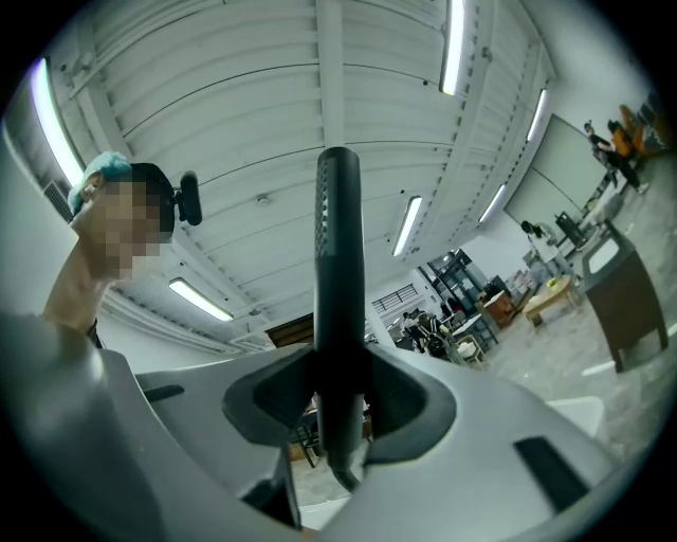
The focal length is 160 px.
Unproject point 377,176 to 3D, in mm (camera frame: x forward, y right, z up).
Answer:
(1697, 432, 1079)

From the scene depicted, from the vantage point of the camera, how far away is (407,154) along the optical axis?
1.578m

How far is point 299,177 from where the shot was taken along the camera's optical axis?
4.540ft

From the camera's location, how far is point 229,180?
1103mm

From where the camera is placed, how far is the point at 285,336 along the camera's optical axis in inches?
143.03

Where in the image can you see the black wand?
(340, 233)

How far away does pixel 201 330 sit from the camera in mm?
2560

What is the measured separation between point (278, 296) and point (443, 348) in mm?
2906

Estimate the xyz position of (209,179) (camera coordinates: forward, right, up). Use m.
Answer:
(1.014, -1.090, 0.745)

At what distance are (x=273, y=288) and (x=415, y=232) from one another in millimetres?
2903

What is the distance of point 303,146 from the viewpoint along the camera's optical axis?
1.169m

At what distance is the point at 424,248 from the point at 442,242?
0.761 metres

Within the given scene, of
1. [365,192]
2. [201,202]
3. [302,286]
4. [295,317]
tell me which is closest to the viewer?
[201,202]

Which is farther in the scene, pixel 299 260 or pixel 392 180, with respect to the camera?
pixel 299 260

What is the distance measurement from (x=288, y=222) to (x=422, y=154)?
1883 millimetres

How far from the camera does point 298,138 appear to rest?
109.6cm

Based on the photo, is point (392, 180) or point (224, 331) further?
point (224, 331)

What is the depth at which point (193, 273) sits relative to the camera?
5.219ft
